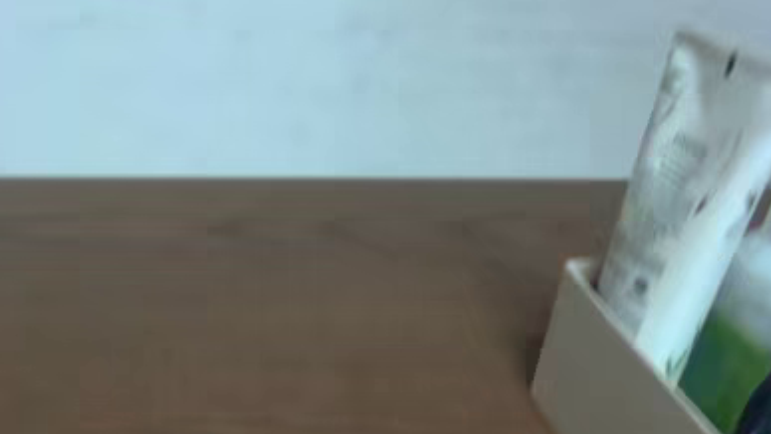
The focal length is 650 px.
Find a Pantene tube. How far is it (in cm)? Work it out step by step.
Pixel: (730, 92)
Edge pixels: (629, 189), (747, 226)
Apparent span = sqrt((747 - 629)**2 + (226 - 189)**2) = 124 px
Actual span ~ 5.2 cm
Depth = focal length * actual span / apparent span = 650 * 5.2 / 124 = 27.3 cm
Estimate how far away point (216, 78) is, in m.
0.573
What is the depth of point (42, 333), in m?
0.416
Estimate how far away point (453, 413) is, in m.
0.371
